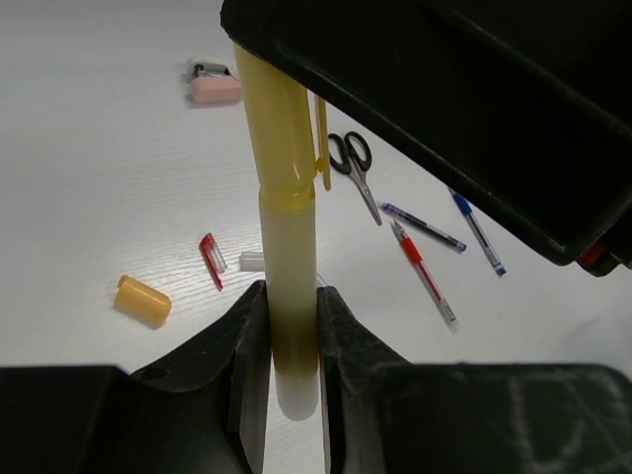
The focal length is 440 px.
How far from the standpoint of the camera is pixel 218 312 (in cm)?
36.0

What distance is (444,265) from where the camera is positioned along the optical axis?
19.31 inches

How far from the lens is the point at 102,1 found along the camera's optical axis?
0.439 m

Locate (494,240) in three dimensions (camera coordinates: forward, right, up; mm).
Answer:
(543, 222, -5)

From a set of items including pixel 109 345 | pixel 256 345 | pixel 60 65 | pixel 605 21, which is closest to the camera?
pixel 605 21

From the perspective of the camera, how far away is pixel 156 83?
1.396ft

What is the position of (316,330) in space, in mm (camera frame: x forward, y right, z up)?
(99, 0, -21)

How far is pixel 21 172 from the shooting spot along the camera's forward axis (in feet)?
1.110

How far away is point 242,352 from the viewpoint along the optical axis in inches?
3.41

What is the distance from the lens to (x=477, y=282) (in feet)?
1.645

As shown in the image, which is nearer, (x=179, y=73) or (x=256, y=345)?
(x=256, y=345)

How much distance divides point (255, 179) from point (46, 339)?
0.222m

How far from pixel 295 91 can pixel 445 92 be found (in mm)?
32

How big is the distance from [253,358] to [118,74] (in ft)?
1.351

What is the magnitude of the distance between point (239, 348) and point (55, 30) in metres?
0.442

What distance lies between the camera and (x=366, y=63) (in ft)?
0.249

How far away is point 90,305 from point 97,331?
2.0cm

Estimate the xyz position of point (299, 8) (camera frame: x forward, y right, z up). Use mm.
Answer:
(75, -3, 39)

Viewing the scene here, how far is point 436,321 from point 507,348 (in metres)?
0.097

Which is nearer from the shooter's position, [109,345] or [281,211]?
[281,211]

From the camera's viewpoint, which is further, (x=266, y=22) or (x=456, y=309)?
(x=456, y=309)

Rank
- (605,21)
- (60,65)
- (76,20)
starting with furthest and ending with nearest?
(76,20) > (60,65) > (605,21)

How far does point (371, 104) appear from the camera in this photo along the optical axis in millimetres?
78
